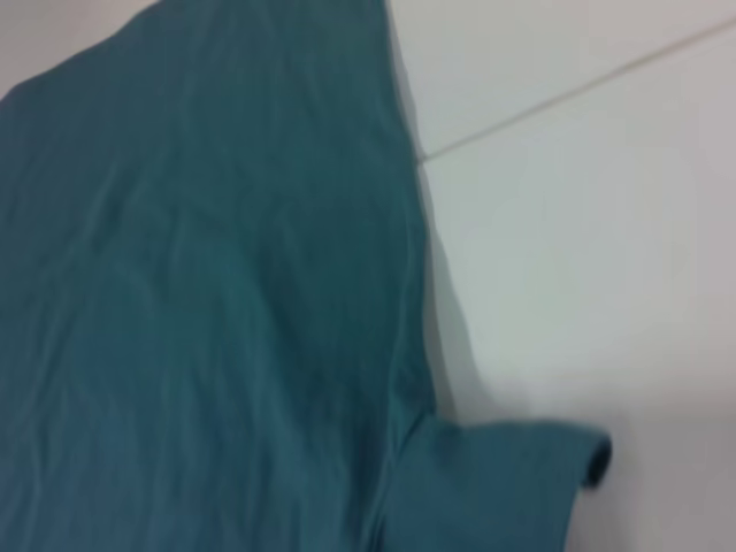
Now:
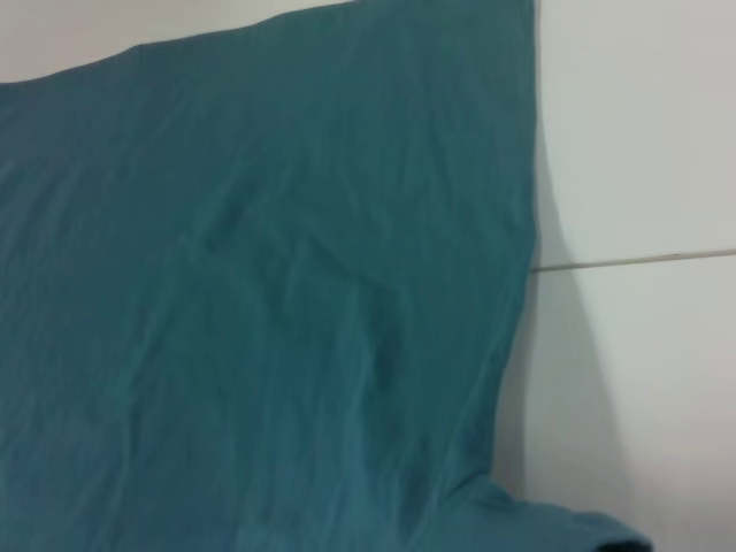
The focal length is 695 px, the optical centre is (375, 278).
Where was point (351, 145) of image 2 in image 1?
[217, 108]
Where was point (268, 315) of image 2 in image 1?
[157, 295]
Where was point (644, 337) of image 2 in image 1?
[523, 196]
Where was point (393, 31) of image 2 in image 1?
out of view
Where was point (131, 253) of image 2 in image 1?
[26, 278]
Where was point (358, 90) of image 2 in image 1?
[218, 55]
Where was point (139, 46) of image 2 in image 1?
[18, 85]
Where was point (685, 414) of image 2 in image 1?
[576, 258]
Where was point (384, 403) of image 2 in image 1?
[277, 343]
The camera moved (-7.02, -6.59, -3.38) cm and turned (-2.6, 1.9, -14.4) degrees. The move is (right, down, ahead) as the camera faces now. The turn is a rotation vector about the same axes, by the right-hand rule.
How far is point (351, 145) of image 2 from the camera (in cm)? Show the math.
Match in image 1: (217, 108)
Lens distortion: small
With the camera's turn undone = (217, 108) rotated by (2.6, -1.9, 14.4) degrees = (243, 35)
Parallax in y = 35 - 145 = -110 px
Pixels from centre = 35 - 278 = -243 px
Depth = (focal length * move down - pixels from centre * move ahead) / parallax = (695 * (-6.59) - (-243) * (-3.38)) / (-110) = (-4580.05 - 821.34) / (-110) = -5401.39 / (-110) = 49.1 cm
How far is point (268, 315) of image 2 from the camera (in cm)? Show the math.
Match in image 1: (157, 295)
Lens distortion: small
With the camera's turn undone = (157, 295) rotated by (2.6, -1.9, 14.4) degrees = (138, 205)
Parallax in x = 138 - 268 = -130 px
Pixels from centre = 138 - 375 = -237 px
Depth = (focal length * move right - pixels from centre * move ahead) / parallax = (695 * (-7.02) - (-237) * (-3.38)) / (-130) = (-4878.9 - 801.06) / (-130) = -5679.96 / (-130) = 43.7 cm
